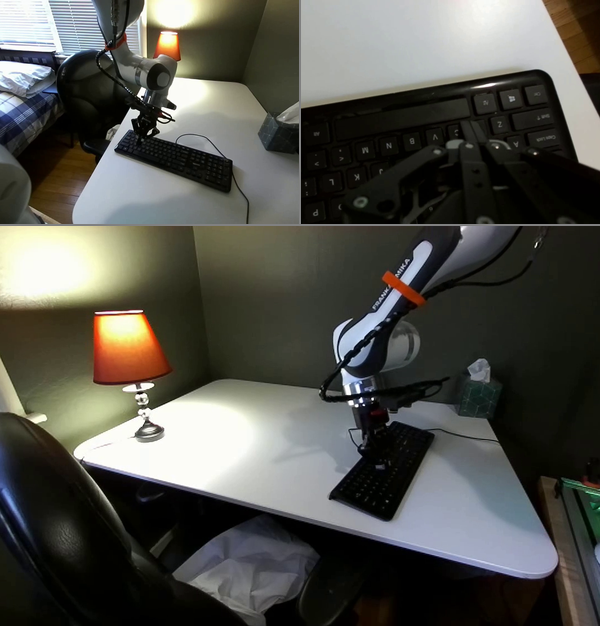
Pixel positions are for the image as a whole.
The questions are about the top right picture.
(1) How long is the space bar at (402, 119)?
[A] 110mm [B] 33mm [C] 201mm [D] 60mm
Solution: A
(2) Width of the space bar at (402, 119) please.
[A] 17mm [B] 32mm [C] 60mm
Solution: A
